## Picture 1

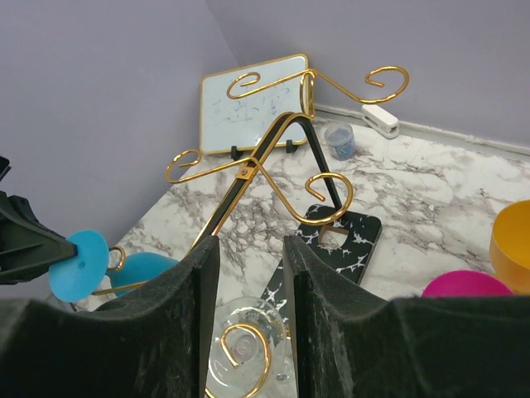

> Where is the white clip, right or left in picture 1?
right
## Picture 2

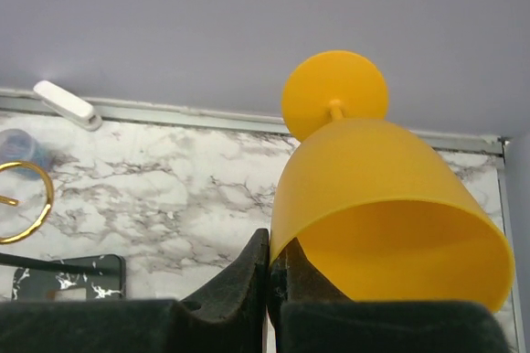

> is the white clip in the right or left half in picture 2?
left
